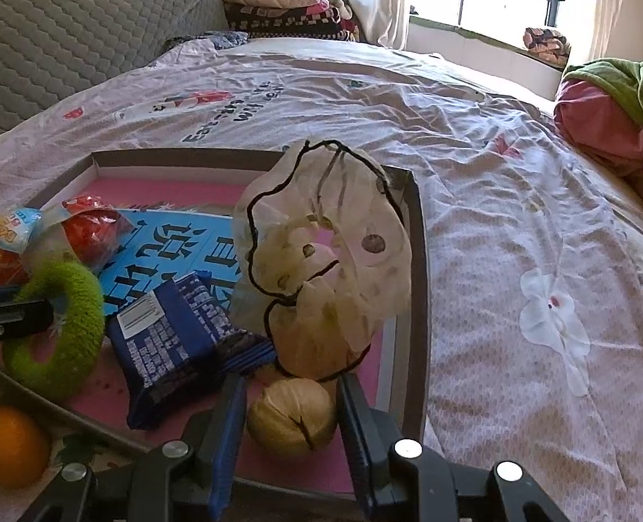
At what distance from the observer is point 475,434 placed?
0.13 m

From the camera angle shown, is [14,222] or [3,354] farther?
[14,222]

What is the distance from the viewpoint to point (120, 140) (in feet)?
1.16

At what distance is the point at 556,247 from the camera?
0.840 ft

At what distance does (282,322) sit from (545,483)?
14.8 centimetres

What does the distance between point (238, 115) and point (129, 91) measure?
0.993 ft

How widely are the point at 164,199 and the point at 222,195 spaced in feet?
0.16

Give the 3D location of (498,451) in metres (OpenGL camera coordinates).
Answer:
(0.082, -0.083, -0.122)

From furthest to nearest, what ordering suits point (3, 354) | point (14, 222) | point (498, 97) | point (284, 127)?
point (498, 97)
point (284, 127)
point (14, 222)
point (3, 354)

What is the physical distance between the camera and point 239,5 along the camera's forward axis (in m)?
1.37

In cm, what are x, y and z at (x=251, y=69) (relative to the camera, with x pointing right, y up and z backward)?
(-13.8, 40.8, -63.2)

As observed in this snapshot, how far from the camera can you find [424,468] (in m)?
0.06

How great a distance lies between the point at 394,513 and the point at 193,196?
0.851 ft

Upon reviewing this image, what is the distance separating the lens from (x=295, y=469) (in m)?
0.11

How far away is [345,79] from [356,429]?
599 millimetres

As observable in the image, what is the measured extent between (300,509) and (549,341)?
0.16 meters

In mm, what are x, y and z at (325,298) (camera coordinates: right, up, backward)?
(2, -16, -144)

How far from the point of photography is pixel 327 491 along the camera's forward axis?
0.11 m

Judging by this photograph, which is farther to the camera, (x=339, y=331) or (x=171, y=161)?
(x=171, y=161)

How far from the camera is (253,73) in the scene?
611 mm

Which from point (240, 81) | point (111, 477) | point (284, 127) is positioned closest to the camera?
point (111, 477)

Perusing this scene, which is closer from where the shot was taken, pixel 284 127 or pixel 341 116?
pixel 284 127

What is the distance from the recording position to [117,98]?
19.32 inches
